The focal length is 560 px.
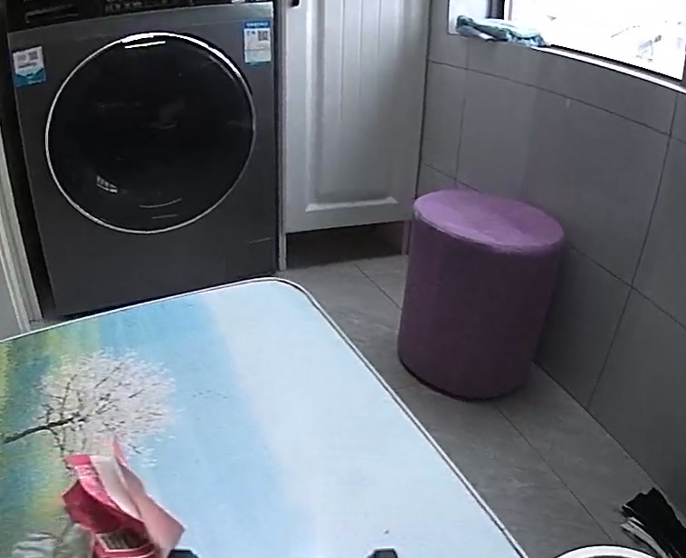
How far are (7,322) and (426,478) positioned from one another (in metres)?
1.183

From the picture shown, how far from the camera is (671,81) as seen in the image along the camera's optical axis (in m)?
0.929

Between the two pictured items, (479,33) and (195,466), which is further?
(479,33)

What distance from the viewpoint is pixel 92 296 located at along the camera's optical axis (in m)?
1.281

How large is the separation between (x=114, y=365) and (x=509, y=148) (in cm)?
107.2

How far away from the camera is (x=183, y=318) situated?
17.09 inches

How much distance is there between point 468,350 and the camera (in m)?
1.046

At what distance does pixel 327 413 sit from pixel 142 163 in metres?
1.026

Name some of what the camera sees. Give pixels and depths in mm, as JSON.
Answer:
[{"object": "pink-red packet", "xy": [119, 507], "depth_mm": 233}, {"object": "landscape-print table", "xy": [291, 444], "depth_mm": 318}]

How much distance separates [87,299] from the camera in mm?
1278

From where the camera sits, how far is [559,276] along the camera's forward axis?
1136mm

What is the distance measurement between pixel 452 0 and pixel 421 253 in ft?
2.424

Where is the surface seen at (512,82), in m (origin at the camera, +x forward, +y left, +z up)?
(1.165, -0.381, 0.456)

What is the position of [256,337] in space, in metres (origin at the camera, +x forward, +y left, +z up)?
(0.414, 0.065, -0.044)

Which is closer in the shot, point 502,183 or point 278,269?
point 502,183

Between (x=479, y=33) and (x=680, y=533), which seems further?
(x=479, y=33)

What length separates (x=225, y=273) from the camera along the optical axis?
141.9 centimetres

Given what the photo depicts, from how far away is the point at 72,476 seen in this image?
28.1 cm
